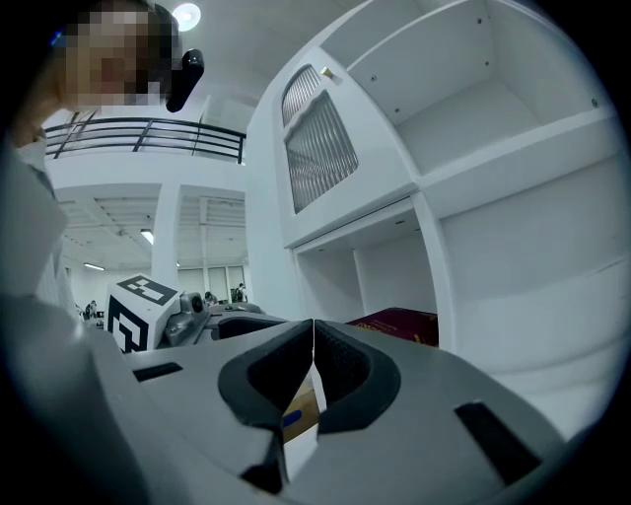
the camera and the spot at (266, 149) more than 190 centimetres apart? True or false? false
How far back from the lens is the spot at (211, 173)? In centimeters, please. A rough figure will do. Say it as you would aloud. one hundred forty-six centimetres
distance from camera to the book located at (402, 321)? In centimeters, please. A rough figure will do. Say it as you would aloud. twenty-six centimetres
